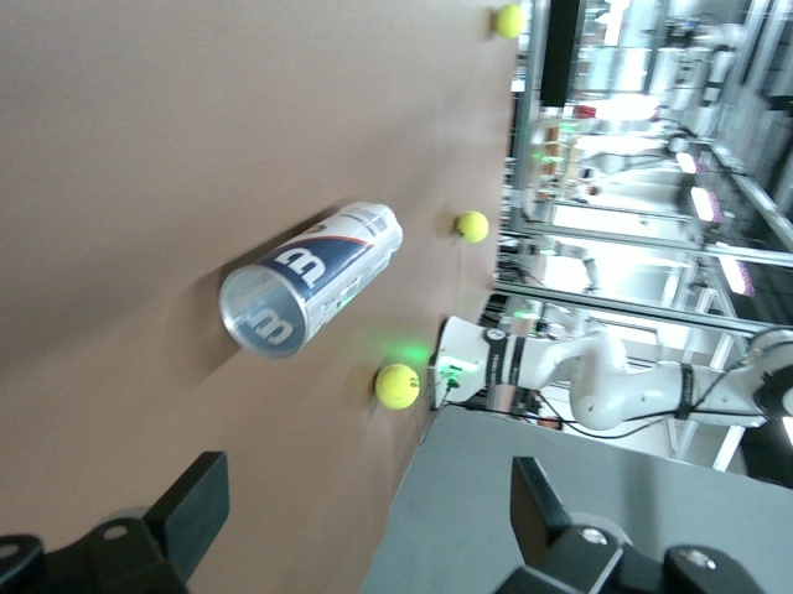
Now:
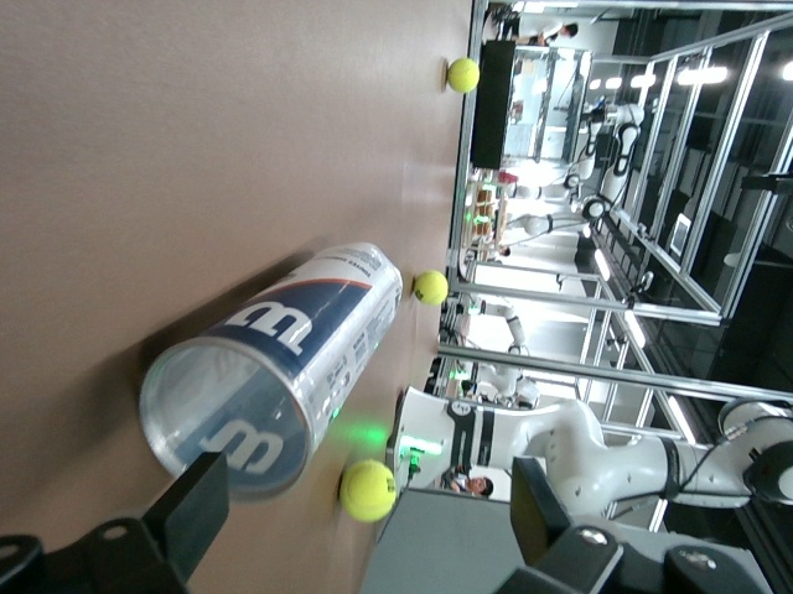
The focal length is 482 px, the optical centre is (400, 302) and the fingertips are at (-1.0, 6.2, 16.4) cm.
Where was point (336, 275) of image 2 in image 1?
[350, 234]
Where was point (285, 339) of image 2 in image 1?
[306, 278]
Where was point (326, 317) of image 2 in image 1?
[335, 265]
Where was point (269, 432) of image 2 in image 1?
[285, 321]
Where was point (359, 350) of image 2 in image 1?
[351, 288]
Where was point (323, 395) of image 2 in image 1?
[320, 312]
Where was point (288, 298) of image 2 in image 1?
[314, 248]
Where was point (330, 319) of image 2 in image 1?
[336, 267]
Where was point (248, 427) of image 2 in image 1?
[274, 315]
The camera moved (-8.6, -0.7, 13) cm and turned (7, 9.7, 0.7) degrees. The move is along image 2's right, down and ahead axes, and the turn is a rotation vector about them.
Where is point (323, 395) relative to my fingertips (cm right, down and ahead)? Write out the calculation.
Match in image 1: (320, 312)
Lens distortion: small
With the camera's turn undone = (320, 312) rotated by (-7, -9.7, -0.7) degrees = (232, 375)
Shift in x = 232 - 323 = -91 px
Pixels from centre = 232 - 400 = -168 px
Depth = (focal length * move right - pixels from centre * move ahead) / shift = (482 * (-8.6) - (-168) * 13) / (-91) = (-4145.2 - (-2184)) / (-91) = -1961.2 / (-91) = 21.6 cm
Right of the camera = (x - centre x) * depth / focal length = (323 - 400) * 21.6 / 482 = -3.5 cm
Down from the camera = (y - centre y) * depth / focal length = (395 - 302) * 21.6 / 482 = 4.2 cm
Offset = (right, down, depth) - fingertips = (-3.5, 4.2, 21.6) - (-1.0, 6.2, 16.4) = (-2.5, -2.0, 5.2) cm
Would closing now pinch that exact spot? no
